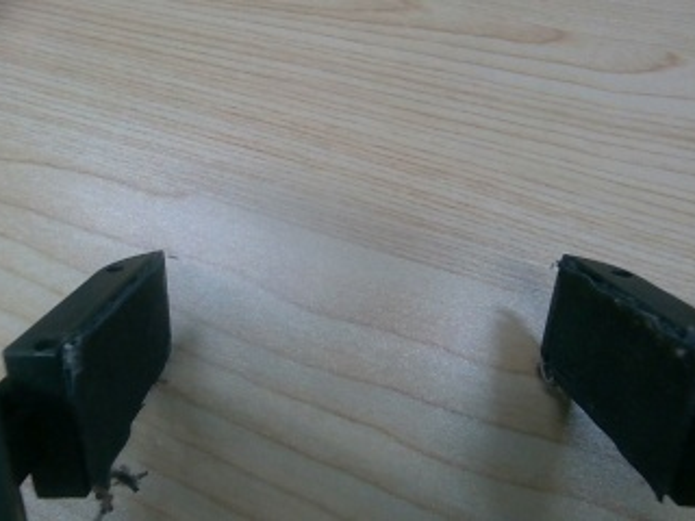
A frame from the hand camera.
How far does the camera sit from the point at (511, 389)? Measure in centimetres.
10.1
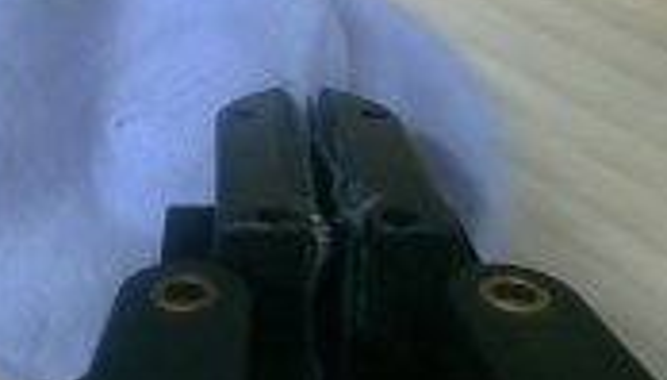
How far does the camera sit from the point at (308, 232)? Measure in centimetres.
7.5
